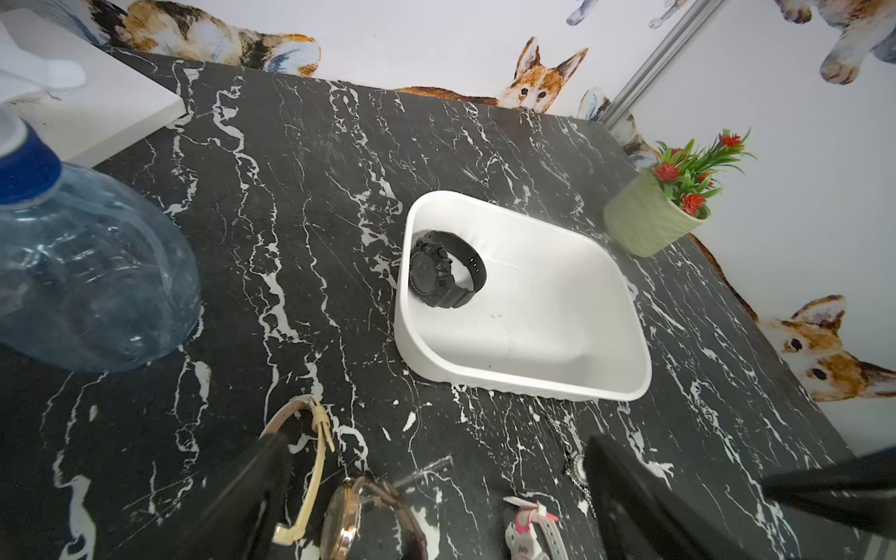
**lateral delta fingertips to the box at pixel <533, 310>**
right 105 mm

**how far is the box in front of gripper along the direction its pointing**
231 mm

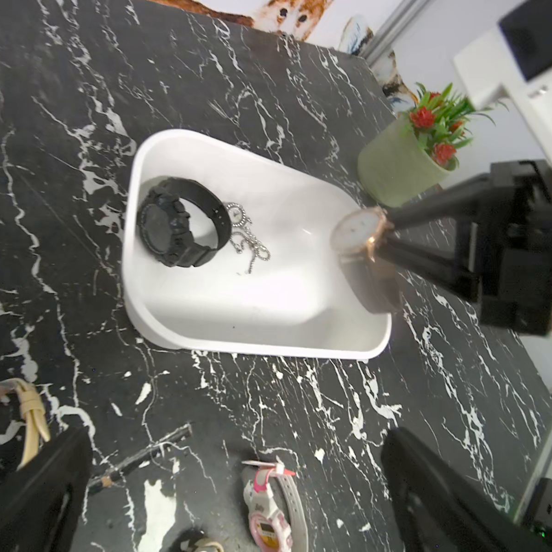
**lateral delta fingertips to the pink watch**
right 20 mm

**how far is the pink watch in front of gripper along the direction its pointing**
59 mm

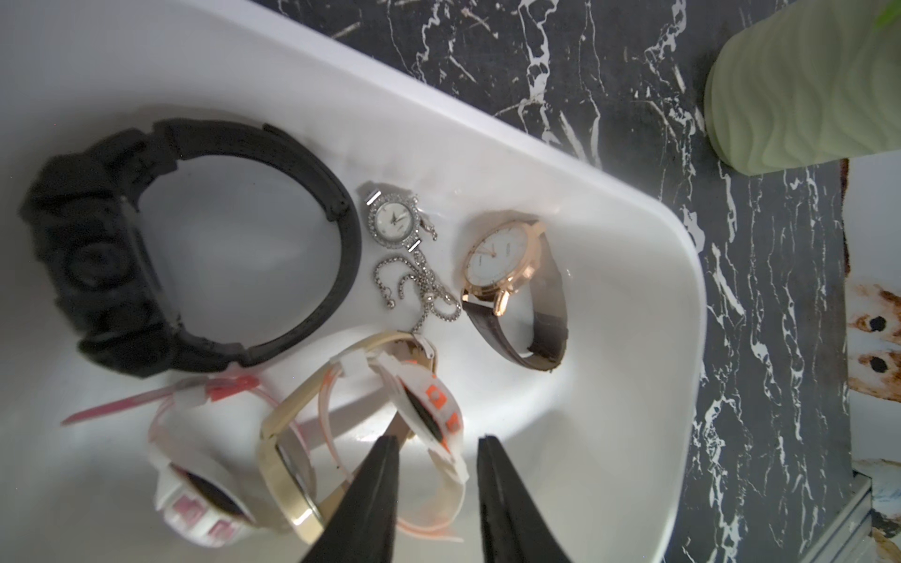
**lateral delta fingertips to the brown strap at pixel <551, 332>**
right 59 mm

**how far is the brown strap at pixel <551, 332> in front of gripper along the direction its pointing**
74 mm

